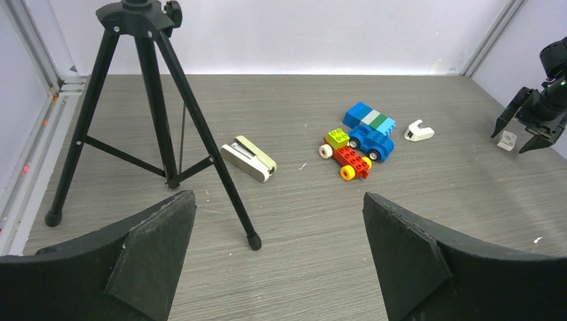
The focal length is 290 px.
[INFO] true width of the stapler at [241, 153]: 5 centimeters.
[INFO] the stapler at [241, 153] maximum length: 10 centimeters.
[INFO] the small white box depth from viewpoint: 71 centimeters.
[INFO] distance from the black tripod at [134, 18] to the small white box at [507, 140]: 82 centimeters.
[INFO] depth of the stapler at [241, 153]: 52 centimeters.
